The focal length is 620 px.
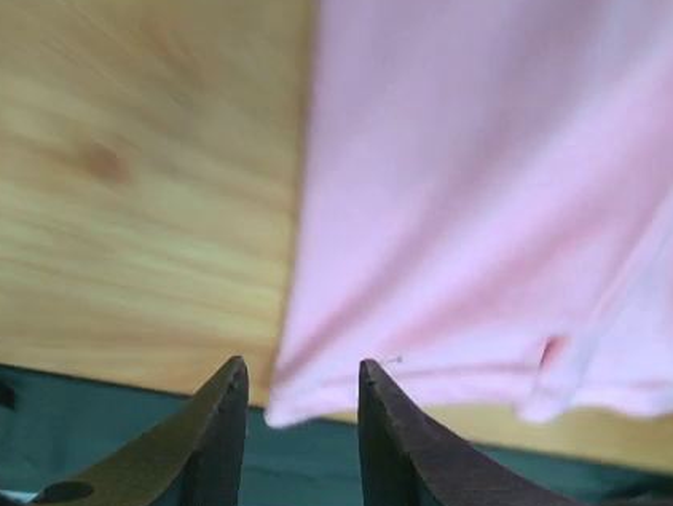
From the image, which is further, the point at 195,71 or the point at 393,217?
the point at 393,217

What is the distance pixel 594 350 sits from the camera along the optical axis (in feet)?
0.92

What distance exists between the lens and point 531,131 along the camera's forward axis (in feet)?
0.59

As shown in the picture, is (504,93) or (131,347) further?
(131,347)

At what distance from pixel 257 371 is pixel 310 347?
0.111 ft

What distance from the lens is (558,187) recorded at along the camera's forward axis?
0.654ft

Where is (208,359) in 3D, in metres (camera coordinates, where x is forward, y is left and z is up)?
(0.249, 0.052, -0.044)

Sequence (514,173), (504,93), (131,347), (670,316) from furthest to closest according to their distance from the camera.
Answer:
(670,316) → (131,347) → (514,173) → (504,93)

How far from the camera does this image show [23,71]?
144 mm

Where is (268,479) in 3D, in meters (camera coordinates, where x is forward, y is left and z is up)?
(0.343, 0.038, -0.128)

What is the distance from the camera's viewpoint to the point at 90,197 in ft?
0.58

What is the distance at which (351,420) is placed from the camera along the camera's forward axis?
310 millimetres

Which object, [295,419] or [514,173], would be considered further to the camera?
[295,419]

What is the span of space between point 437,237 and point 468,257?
17 millimetres

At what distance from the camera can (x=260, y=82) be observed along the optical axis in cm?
15.6

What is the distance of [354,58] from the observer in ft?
0.51

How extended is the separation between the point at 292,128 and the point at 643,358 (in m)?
0.22

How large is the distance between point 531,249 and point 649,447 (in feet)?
0.82

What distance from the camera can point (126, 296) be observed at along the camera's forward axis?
0.21 metres

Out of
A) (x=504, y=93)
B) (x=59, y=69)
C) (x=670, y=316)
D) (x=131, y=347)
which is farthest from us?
(x=670, y=316)

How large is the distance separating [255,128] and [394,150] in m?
0.04

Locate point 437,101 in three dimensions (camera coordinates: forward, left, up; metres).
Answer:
(0.167, -0.026, 0.039)

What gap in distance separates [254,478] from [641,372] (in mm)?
207
